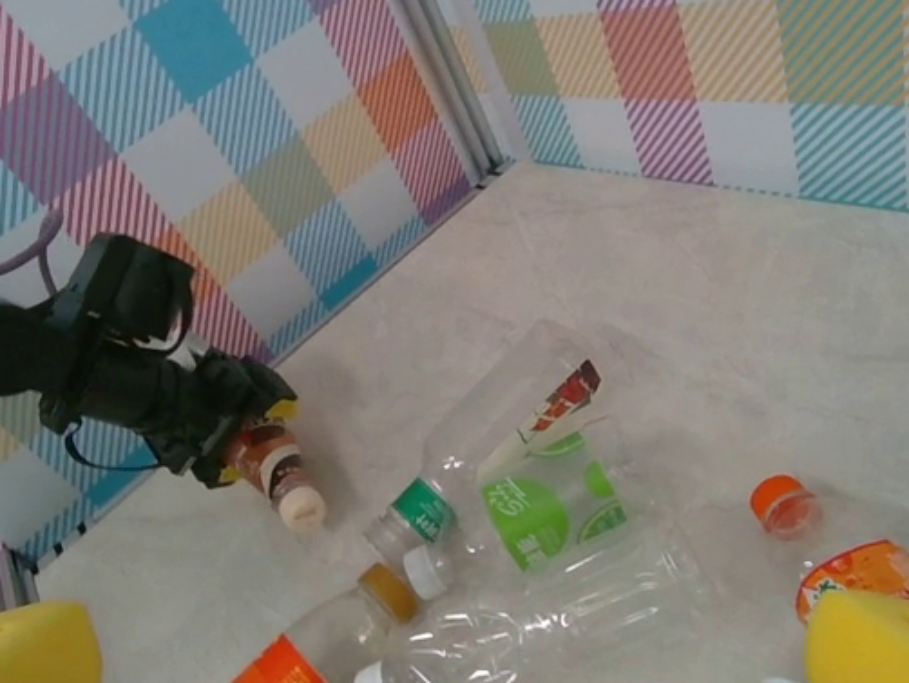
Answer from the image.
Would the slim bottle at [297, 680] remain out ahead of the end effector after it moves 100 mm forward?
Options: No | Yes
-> Yes
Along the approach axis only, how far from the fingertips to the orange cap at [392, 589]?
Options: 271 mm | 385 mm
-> 271 mm
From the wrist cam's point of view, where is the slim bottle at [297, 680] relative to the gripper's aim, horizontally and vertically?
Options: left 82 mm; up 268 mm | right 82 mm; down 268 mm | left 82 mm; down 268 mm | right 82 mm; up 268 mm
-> left 82 mm; down 268 mm
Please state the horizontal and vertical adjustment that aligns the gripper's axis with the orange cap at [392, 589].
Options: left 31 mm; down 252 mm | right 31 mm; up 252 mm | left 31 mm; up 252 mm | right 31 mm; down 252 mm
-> left 31 mm; down 252 mm
